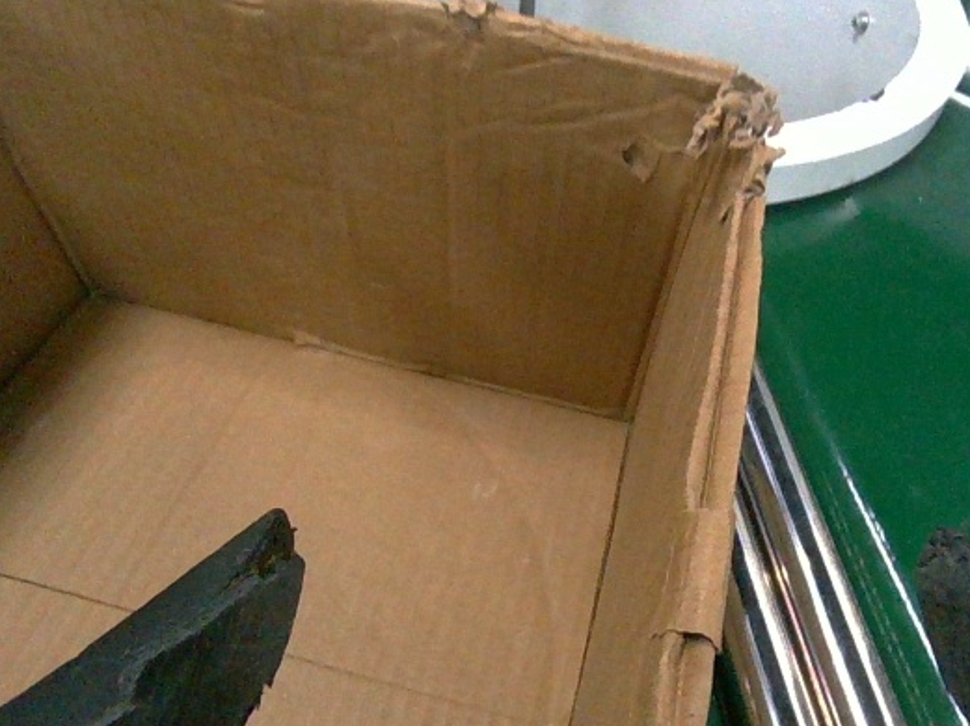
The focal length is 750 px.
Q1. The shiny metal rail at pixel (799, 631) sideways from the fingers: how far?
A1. 10.1 cm right.

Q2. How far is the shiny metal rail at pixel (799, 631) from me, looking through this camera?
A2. 32.3 cm.

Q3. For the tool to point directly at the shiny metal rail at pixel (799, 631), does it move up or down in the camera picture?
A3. Down.

